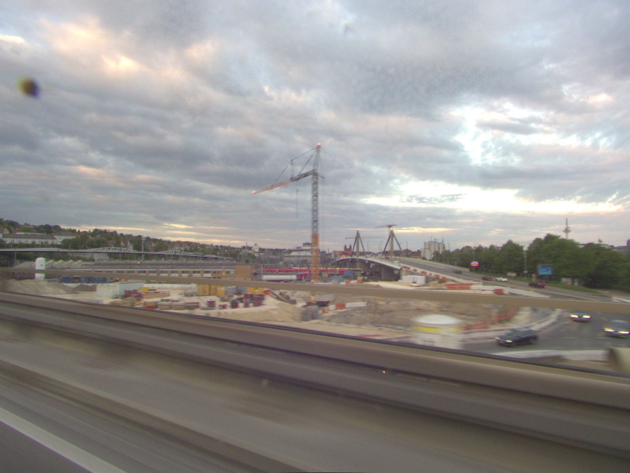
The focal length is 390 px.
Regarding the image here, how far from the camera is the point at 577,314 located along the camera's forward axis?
53408 mm

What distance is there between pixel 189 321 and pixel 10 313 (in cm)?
5654

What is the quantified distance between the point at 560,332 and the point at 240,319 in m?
44.1

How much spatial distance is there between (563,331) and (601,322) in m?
9.96

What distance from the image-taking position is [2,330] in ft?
20.4

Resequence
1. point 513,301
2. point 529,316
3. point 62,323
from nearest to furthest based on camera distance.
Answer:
point 62,323 < point 529,316 < point 513,301

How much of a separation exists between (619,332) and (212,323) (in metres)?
52.5

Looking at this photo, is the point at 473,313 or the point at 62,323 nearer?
the point at 62,323

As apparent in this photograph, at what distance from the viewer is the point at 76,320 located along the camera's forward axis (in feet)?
15.3

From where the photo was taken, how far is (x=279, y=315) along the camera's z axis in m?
64.2

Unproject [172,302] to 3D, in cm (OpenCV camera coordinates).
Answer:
(-2345, 1054, 6392)

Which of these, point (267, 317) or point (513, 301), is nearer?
point (267, 317)

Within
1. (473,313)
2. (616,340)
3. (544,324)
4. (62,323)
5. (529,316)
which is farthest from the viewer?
(473,313)

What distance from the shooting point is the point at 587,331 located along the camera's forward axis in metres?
47.0

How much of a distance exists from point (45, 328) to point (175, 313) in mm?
59654

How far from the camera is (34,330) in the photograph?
569 centimetres

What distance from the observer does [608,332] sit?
1822 inches

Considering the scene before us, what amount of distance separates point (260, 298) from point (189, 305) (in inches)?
466

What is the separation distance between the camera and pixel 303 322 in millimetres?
61425

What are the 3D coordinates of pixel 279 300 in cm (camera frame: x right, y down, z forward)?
(-734, 1268, 7910)

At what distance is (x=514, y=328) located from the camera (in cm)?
4465

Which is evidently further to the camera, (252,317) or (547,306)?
(547,306)

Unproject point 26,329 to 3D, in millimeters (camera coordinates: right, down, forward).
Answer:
(-4247, 1321, 5737)
